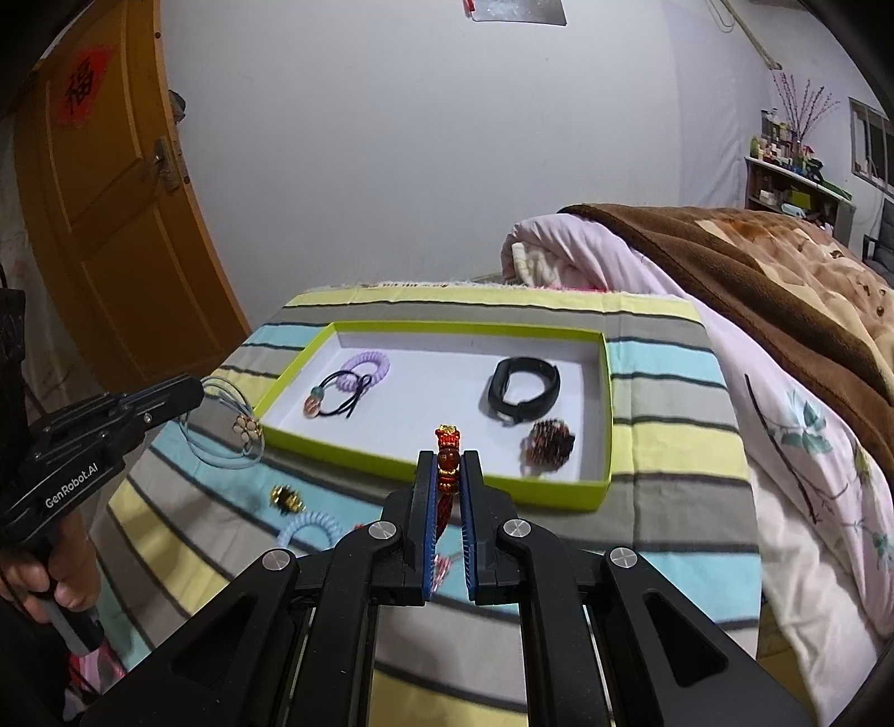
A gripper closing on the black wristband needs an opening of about 2.1 in.
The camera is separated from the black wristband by 9.7 in.
